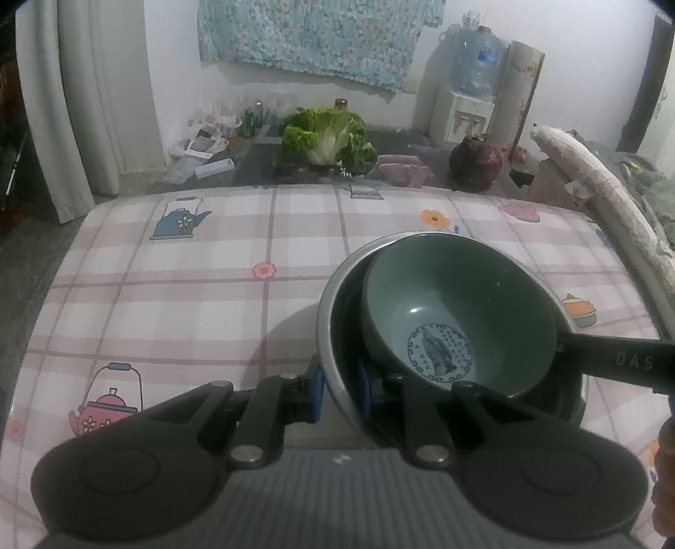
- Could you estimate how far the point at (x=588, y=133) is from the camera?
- 1582 millimetres
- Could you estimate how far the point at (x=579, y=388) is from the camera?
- 118 millimetres
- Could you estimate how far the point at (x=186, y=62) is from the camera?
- 1242 millimetres
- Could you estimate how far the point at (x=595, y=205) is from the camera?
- 448 millimetres
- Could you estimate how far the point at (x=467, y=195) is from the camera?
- 403 millimetres
